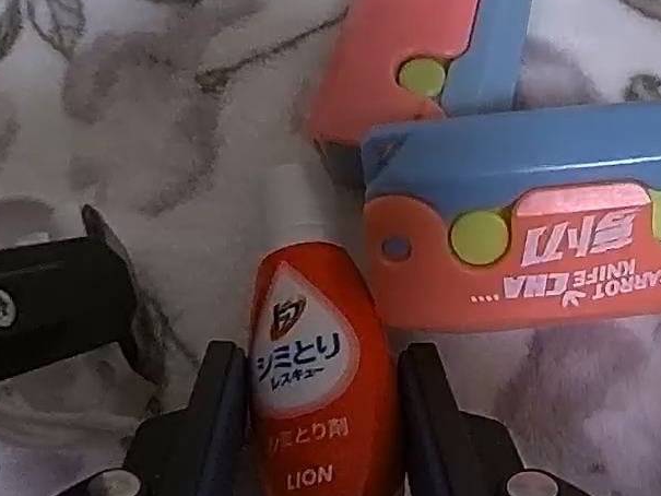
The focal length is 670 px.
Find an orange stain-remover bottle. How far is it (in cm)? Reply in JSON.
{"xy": [329, 437], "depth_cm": 10.4}
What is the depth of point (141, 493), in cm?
7.7
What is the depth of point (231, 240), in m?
0.155
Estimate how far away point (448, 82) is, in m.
0.141
